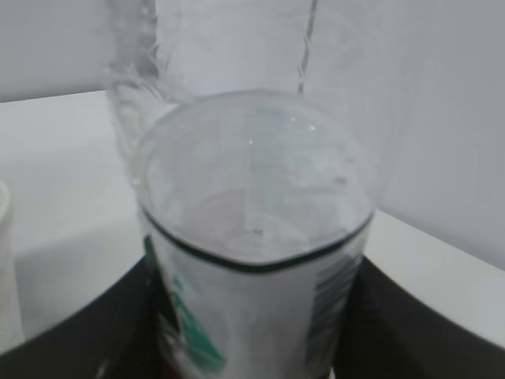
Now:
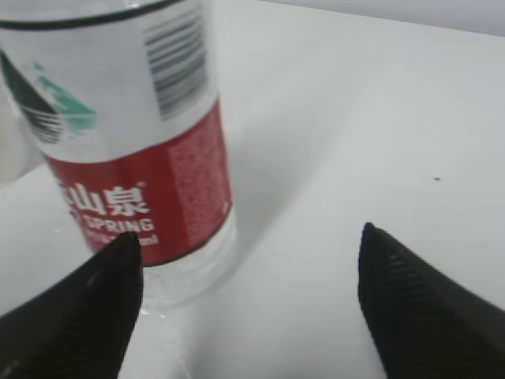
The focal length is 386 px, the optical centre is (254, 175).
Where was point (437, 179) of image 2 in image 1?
out of view
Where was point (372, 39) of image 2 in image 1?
[469, 278]
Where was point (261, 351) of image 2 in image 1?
out of view
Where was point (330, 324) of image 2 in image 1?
out of view
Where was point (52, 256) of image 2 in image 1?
out of view
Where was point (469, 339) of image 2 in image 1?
on the gripper
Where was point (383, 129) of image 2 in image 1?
out of view
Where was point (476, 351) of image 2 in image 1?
on the gripper
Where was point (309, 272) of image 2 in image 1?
out of view
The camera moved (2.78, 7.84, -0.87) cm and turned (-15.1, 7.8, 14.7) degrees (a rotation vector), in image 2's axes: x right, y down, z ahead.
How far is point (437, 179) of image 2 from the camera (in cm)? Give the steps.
Match in image 1: out of view, so can't triangulate
Estimated depth ~ 21.6 cm
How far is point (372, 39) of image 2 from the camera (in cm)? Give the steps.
Match in image 1: (469, 278)
Lens distortion: small
With the camera's turn undone = (469, 278) rotated by (15.1, -7.8, -14.7) degrees = (407, 125)
Shift in y = 125 - 39 = 86 px
Pixels from centre = 125 - 175 = -50 px
Depth = (focal length * move down - pixels from centre * move ahead) / shift = (386 * 7.84 - (-50) * (-0.87)) / 86 = (3026.24 - 43.5) / 86 = 2982.74 / 86 = 34.7 cm
